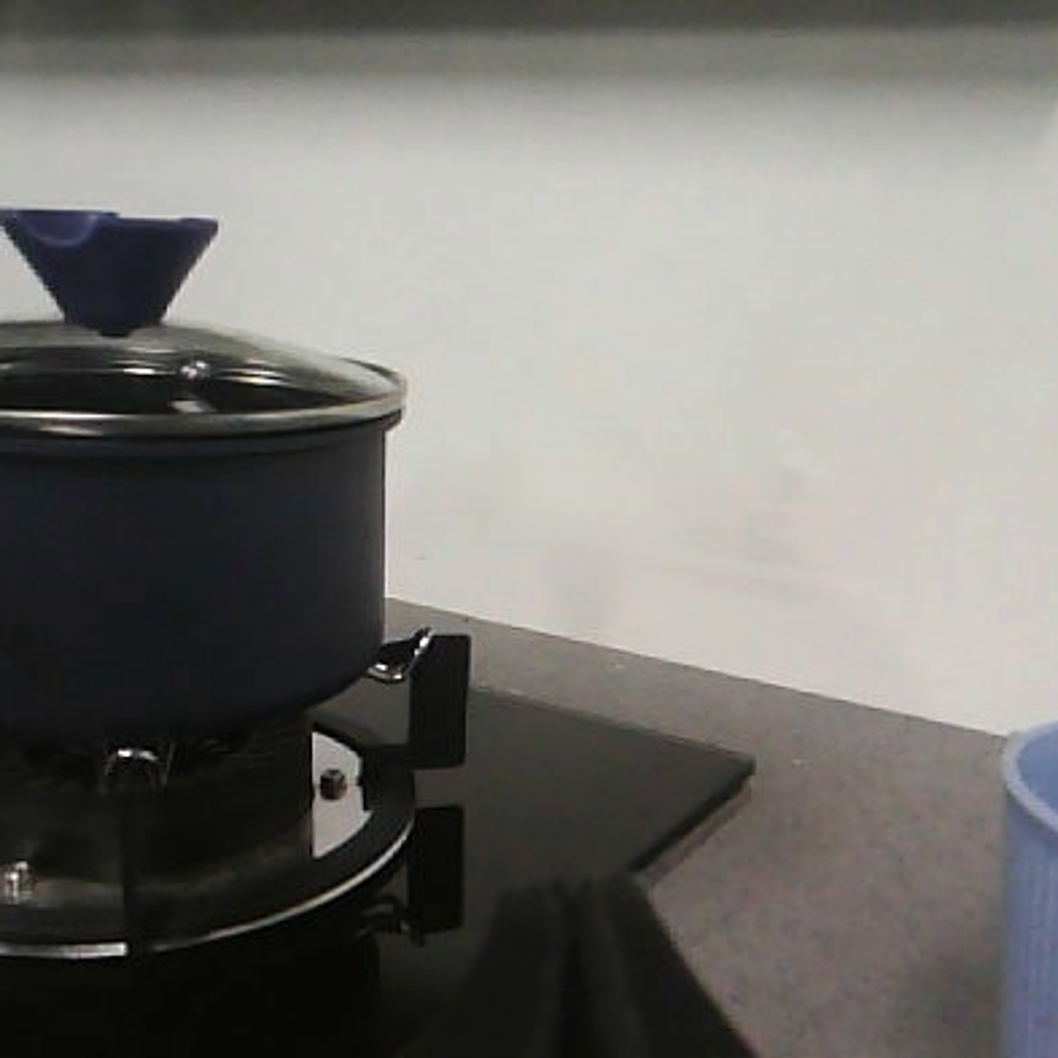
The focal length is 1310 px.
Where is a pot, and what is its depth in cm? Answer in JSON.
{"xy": [95, 523], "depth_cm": 32.5}
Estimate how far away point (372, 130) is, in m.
0.65
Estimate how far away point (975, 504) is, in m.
0.55
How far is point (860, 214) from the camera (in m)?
0.55
